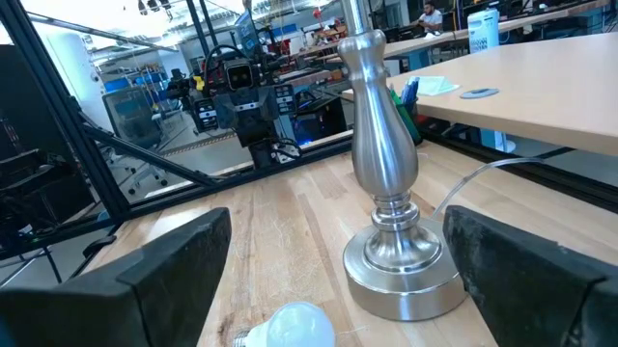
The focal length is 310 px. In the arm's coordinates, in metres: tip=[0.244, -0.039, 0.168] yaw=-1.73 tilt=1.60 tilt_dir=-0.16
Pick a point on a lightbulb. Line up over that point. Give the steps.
Lightbulb: at (299, 327)
Spot straight below the gripper: below the picture
Error right in the picture ~ -0.051 m
Error up in the picture ~ 0.088 m
Picture right, in the arm's axes = (cos(yaw), sin(yaw)) = (cos(-1.73), sin(-1.73)) = (-0.159, -0.987)
Picture up, in the arm's axes = (-sin(yaw), cos(yaw)) = (0.987, -0.159)
Move = error right * picture right + error up * picture up = -0.051 * (-0.159, -0.987) + 0.088 * (0.987, -0.159) = (0.095, 0.036) m
Goal = tip + move = (0.244, -0.039) + (0.095, 0.036) = (0.339, -0.003) m
Distance to move = sqrt(0.095**2 + 0.036**2) = 0.102 m
Lined up to begin with (within 0.02 m)? 0.102 >= 0.02, so no
